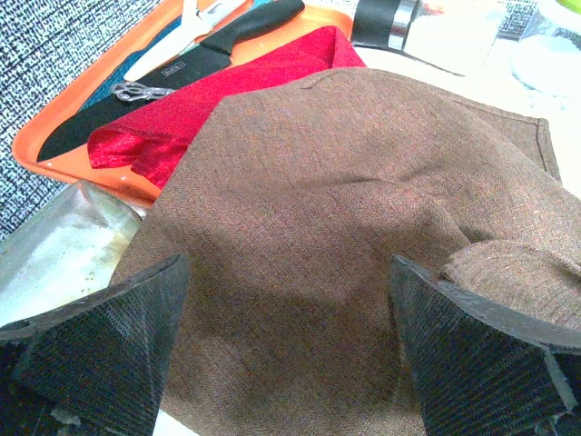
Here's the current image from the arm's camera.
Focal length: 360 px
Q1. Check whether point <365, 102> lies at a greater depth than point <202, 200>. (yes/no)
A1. yes

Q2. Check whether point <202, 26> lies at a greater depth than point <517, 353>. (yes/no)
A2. yes

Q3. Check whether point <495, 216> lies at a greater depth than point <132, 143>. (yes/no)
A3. no

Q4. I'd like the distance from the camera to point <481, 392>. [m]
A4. ~0.078 m

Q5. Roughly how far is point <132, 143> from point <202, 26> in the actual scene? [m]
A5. ~0.185 m

